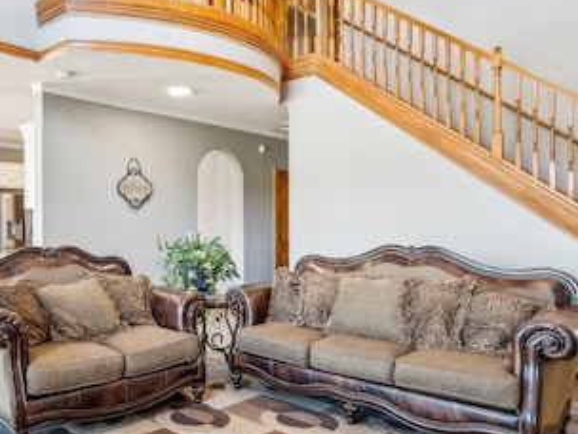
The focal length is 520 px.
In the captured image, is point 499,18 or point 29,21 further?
point 499,18

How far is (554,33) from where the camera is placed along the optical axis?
18.6 ft

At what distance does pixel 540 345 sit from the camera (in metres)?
2.83

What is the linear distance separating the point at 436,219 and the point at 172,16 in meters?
2.87

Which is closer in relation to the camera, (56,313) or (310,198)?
(56,313)

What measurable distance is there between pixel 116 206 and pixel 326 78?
8.45 ft

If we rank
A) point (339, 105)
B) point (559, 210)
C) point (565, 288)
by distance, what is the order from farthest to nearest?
point (339, 105), point (559, 210), point (565, 288)

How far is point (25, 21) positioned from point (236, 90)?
2050 millimetres

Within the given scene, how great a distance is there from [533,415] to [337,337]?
1.14m

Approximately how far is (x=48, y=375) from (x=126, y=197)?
314 cm

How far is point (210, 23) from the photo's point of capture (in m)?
4.21

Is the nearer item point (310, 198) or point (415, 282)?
point (415, 282)

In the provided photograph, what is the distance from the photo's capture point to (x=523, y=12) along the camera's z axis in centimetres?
583

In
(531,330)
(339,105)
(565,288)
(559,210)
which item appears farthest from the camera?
(339,105)

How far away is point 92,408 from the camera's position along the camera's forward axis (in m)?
2.83

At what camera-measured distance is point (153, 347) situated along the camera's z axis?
3.16 metres

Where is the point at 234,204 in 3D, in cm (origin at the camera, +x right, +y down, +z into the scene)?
(-86, -18, 763)

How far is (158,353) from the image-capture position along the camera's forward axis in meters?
3.18

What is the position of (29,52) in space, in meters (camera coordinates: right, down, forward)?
(-2.11, -1.34, 3.87)

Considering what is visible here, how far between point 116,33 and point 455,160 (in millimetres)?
3043

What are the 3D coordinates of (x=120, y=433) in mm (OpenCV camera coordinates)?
(-992, 1262, 2882)

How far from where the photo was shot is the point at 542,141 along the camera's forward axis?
5263mm

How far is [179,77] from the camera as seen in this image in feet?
14.9
